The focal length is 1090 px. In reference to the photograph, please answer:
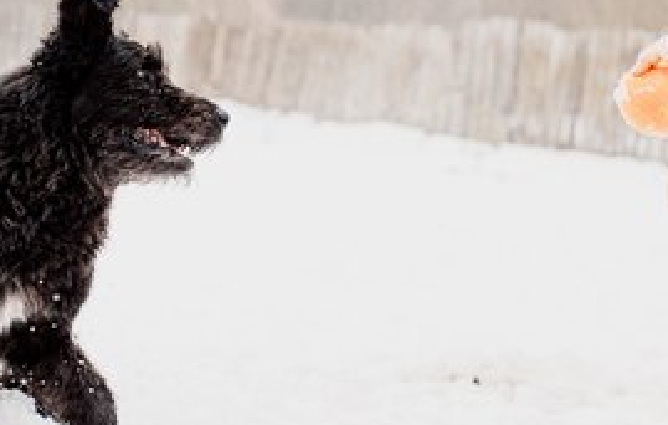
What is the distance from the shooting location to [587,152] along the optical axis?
750 inches

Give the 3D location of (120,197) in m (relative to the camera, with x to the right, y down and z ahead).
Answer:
(-1.83, -0.13, 9.26)

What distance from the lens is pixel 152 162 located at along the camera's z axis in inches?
134

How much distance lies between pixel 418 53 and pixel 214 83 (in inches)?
167

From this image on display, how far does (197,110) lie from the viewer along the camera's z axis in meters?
3.58

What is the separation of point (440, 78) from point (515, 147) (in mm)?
2307

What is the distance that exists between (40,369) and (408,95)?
1779 centimetres

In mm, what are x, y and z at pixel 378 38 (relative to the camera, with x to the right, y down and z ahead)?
(802, -3262, 20955)

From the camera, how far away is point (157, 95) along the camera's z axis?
3470 mm

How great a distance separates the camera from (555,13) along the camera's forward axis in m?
27.8

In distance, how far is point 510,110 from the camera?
19.8 metres

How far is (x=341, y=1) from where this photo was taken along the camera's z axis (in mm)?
34226

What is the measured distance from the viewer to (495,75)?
65.1ft

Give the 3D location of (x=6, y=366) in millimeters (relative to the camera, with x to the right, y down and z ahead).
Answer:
(-1086, 512, 3519)

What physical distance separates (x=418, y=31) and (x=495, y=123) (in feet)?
7.57

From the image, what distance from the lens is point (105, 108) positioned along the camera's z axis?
3.33m
